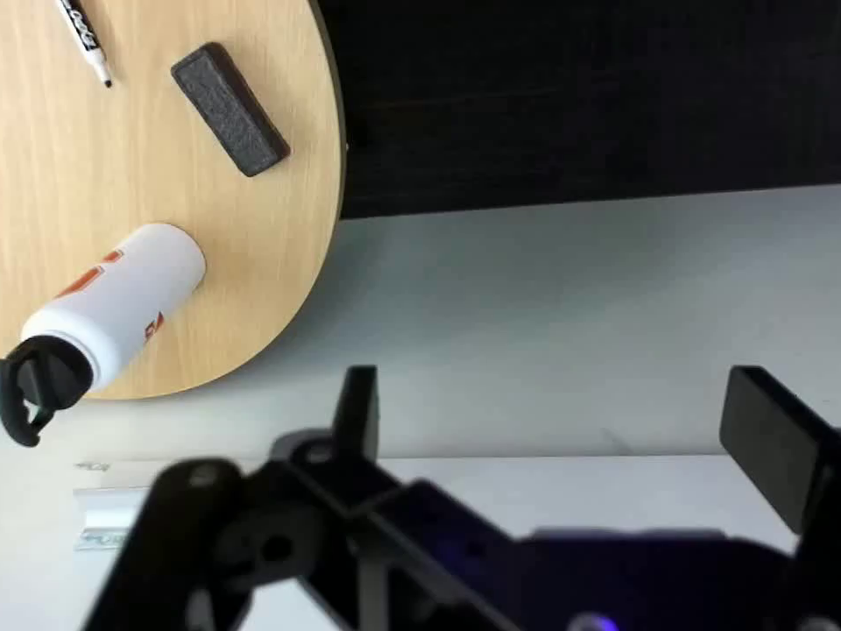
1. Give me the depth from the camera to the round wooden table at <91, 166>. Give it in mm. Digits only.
700
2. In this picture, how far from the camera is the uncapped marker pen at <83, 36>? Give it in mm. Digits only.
626
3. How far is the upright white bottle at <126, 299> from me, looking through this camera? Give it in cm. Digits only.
63.4
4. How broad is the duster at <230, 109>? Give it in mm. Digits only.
55
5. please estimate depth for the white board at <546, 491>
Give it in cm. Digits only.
64.6
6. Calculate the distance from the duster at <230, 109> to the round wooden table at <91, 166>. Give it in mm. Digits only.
194
